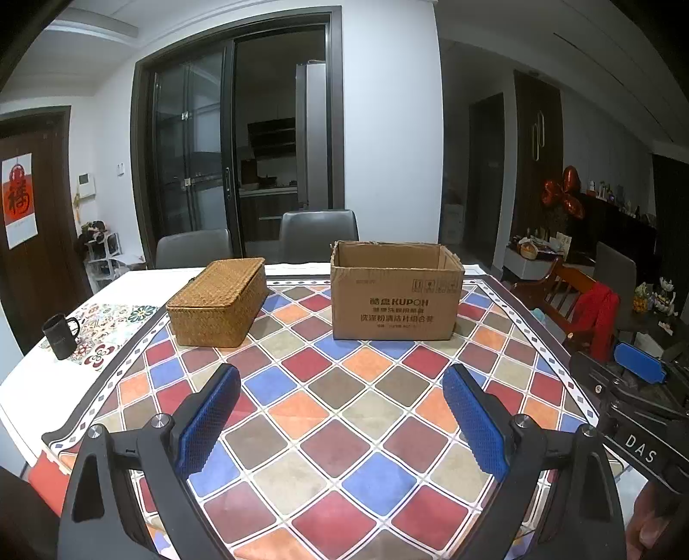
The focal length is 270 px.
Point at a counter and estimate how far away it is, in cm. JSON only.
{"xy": [345, 431], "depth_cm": 31.9}
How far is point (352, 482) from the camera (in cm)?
25.0
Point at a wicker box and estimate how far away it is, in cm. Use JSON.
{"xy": [218, 297], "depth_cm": 46.9}
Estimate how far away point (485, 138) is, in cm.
257.7
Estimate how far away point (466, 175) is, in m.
3.21
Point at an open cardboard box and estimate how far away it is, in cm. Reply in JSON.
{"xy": [394, 293], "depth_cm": 44.5}
